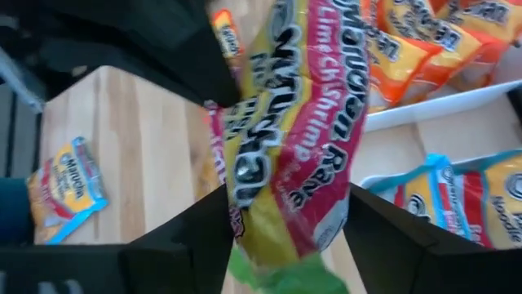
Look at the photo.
Q: If the gripper must avoid moving toward the blue-edged yellow Maruchan packet located at (66,191), should it shift right or left in the camera image?
A. right B. left
A: A
Q: Which way would a fan aimed from the blue beef-flavour Maruchan noodle packet located at (419,190) at the blue-edged yellow Maruchan packet located at (66,191) push the air, left or right as seen by the camera?
A. left B. right
A: A
